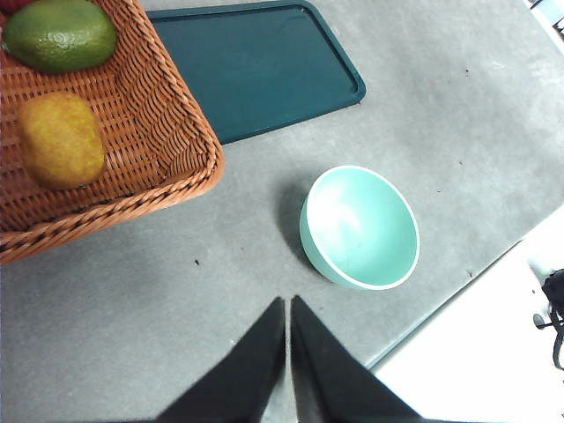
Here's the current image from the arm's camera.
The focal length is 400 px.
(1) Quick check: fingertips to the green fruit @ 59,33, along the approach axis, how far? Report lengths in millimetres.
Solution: 233 mm
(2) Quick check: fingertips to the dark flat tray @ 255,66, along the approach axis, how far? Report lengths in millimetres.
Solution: 381 mm
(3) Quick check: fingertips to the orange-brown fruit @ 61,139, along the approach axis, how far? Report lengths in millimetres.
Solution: 173 mm
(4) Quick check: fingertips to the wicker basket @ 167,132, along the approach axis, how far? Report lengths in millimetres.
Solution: 239 mm
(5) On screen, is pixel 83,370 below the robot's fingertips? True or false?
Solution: True
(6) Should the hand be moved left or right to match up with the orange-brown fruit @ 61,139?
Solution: Left
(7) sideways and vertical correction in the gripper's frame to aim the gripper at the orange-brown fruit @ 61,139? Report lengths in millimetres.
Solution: Left by 158 mm; up by 21 mm
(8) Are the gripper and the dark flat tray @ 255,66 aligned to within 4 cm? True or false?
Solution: False
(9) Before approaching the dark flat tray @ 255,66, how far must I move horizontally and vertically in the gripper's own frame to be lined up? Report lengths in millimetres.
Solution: Left by 39 mm; up by 67 mm
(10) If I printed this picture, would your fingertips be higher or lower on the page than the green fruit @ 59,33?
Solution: Lower
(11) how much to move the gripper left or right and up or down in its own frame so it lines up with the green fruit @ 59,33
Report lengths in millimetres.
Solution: Left by 177 mm; up by 91 mm
